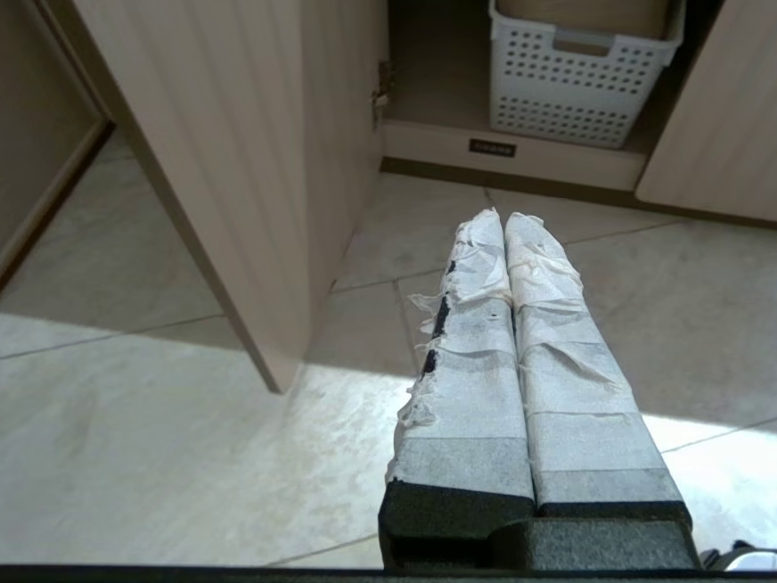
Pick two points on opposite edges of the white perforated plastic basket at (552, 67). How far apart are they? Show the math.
Actual size ≈ 23.6 cm
Edges: (491, 68), (665, 67)
Size in the image = √((665 − 491)² + (68 − 67)²) = 174 px
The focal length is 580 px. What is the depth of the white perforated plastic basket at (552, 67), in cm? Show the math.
Depth = focal length × actual size ÷ size in the image = 580 × 23.6 ÷ 174 = 78.7 cm
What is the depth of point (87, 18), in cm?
25.8
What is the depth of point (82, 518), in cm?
63.7
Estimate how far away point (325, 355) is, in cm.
77.5
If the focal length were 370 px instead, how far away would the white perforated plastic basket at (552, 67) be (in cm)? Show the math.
Depth = focal length × actual size ÷ size in the image = 370 × 23.6 ÷ 174 = 50.2 cm
